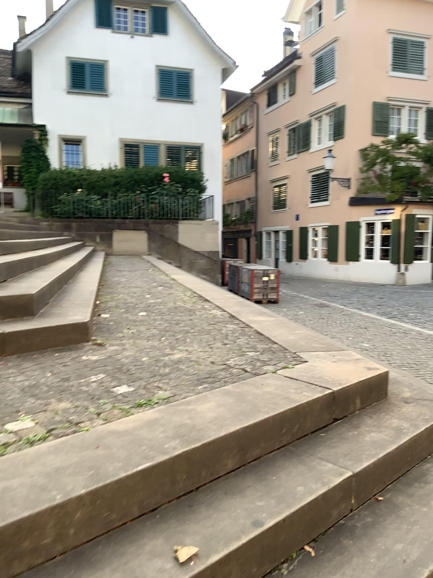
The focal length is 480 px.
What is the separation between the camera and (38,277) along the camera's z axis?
11.0 ft

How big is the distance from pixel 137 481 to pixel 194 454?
0.71 ft

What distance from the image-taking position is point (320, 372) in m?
2.34

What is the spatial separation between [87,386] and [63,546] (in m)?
0.93

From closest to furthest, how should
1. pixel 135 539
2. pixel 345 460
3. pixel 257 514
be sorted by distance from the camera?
1. pixel 135 539
2. pixel 257 514
3. pixel 345 460

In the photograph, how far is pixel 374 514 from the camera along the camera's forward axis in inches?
66.0

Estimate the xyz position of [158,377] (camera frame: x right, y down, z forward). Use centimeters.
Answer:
(-27, 45, 230)

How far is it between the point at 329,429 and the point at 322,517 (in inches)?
20.5

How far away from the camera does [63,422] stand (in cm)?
172

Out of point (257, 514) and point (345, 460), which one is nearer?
point (257, 514)

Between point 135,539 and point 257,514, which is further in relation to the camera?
point 257,514

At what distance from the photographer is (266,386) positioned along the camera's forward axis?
212cm

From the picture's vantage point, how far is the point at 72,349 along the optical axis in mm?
2715

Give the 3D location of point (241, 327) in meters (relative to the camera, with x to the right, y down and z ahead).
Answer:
(0.18, 0.31, 3.39)

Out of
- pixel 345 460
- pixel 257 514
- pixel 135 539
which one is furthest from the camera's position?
pixel 345 460

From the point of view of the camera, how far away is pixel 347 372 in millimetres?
2354

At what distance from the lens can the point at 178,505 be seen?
147 cm

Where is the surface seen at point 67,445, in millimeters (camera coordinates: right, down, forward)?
(-461, 504, 1505)

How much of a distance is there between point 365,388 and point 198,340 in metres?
1.07

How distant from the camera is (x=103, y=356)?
261 cm

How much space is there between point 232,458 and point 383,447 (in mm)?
609

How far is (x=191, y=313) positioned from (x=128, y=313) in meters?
0.50
